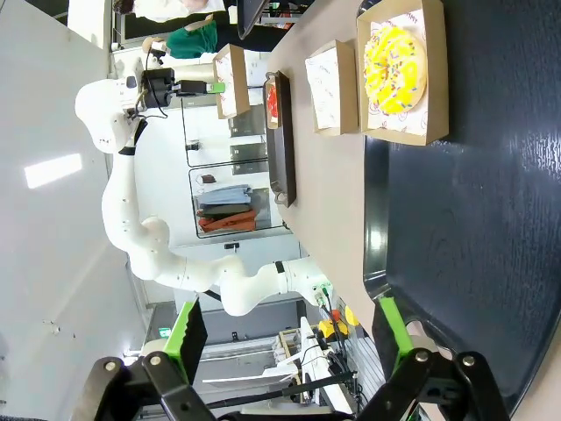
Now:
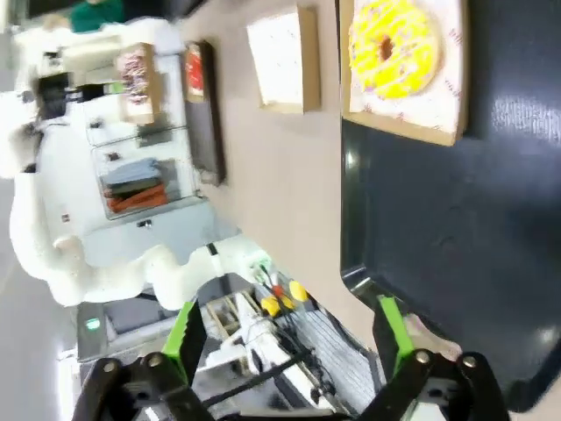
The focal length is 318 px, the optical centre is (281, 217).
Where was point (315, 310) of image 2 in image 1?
[365, 336]
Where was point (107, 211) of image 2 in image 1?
[198, 230]
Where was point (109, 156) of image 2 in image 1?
[205, 178]
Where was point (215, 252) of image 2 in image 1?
[282, 269]
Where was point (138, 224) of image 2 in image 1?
[226, 246]
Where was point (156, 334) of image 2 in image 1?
[224, 352]
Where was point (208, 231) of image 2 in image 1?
hidden
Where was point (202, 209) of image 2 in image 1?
[289, 240]
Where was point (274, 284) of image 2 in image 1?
[333, 308]
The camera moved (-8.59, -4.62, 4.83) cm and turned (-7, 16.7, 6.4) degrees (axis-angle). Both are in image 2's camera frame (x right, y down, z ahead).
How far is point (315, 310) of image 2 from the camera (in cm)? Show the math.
Same point in image 1: (365, 336)
Lens distortion: too large to triangulate
Estimated depth ~ 87.9 cm
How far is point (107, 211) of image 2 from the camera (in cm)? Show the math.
Same point in image 1: (198, 230)
Lens distortion: too large to triangulate
Estimated depth ~ 367.5 cm
